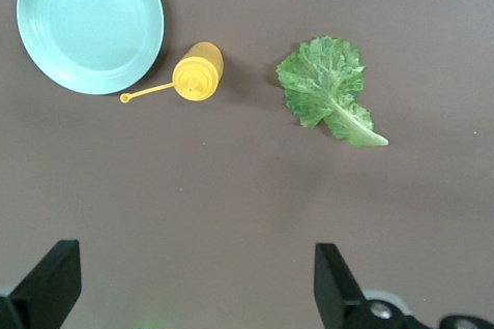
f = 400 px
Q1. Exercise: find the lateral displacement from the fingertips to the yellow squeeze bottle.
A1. Left 1.6 cm

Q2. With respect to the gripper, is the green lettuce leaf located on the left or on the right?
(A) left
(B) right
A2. B

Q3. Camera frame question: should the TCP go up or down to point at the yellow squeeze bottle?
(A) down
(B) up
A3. B

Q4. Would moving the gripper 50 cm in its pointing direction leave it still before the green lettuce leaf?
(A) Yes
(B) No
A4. B

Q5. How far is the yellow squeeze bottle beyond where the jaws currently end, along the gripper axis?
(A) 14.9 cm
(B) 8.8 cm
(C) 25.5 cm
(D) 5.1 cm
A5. C

